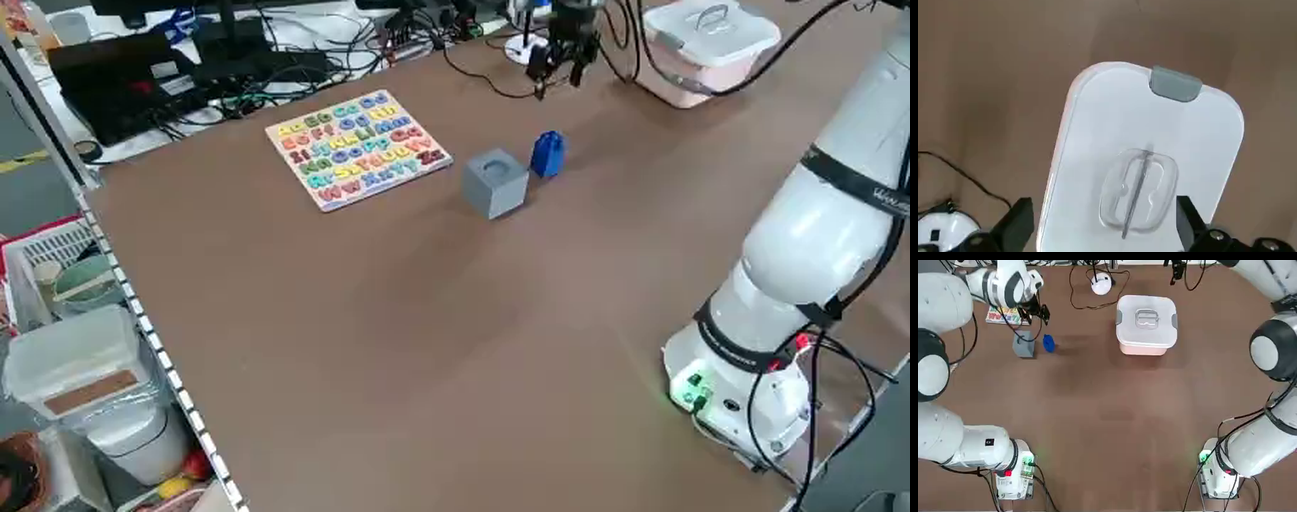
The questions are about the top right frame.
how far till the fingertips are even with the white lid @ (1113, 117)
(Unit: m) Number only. 0.155
